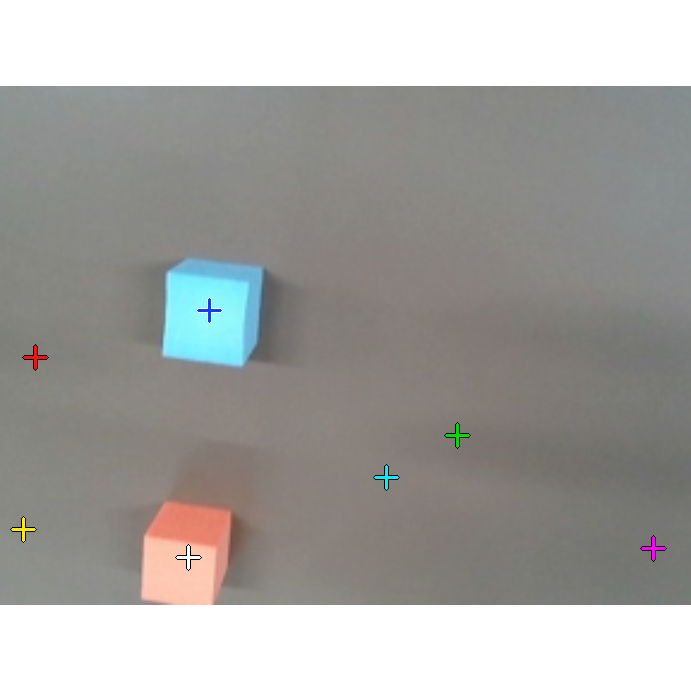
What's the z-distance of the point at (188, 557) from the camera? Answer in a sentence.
The depth is 53.3 centimeters.
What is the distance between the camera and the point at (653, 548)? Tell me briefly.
Maybe 58.0 centimeters.
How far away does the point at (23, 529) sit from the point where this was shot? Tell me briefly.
Somewhere near 60.1 centimeters.
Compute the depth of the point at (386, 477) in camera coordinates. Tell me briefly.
Approximately 57.1 centimeters.
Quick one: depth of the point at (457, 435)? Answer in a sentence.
It's roughly 55.6 centimeters from the lens.
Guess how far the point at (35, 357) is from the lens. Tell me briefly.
Looks like 55.1 centimeters.
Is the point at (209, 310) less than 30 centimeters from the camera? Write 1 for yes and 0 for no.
0
